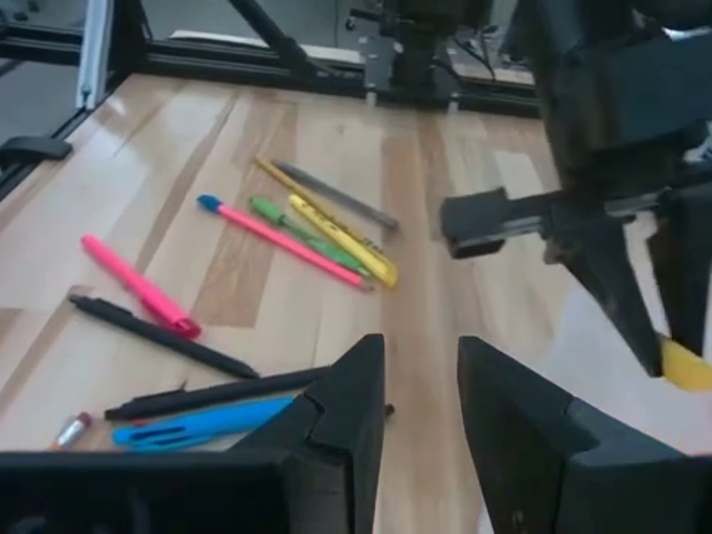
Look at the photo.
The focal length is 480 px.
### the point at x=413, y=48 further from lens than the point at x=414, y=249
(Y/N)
Y

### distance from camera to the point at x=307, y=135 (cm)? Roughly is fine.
It's roughly 55 cm from the lens.

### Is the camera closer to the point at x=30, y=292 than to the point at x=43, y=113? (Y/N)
Y

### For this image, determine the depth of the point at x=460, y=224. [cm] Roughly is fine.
Maybe 23 cm.

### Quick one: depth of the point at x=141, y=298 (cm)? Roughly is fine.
Depth: 34 cm.

